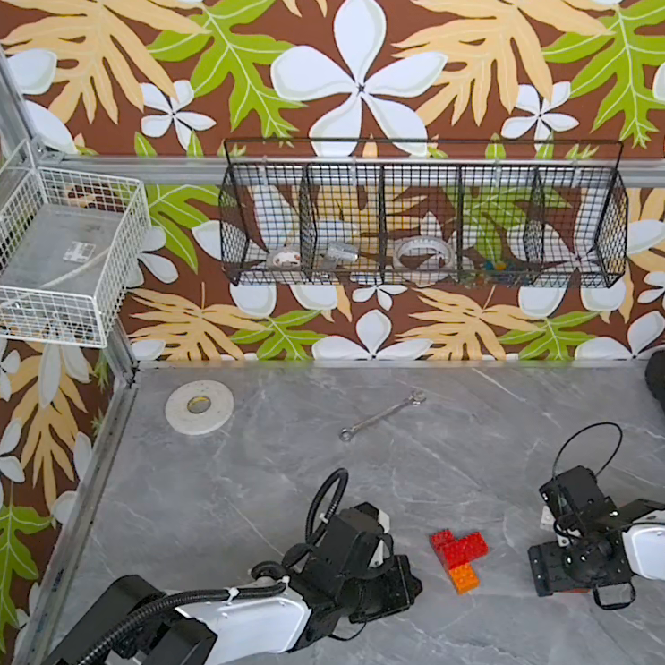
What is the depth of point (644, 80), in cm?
86.6
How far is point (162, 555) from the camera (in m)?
0.985
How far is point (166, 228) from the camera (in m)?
1.044
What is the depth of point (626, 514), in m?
0.703
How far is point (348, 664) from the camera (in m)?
0.884
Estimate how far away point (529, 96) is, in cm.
87.9
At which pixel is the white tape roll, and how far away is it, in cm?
(197, 406), 115.7 cm
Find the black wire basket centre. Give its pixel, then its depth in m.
(385, 212), 0.985 m
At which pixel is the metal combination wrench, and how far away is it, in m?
(413, 396), 1.194 m
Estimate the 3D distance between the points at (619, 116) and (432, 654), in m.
0.781
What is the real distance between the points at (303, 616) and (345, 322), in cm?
66.8
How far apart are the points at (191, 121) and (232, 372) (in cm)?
45.7
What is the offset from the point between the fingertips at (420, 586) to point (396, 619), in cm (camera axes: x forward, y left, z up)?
0.9, 3.3, -4.9
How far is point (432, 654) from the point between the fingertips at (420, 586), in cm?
9.2
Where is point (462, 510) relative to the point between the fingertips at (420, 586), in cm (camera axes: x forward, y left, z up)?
12.5, -6.9, 9.1
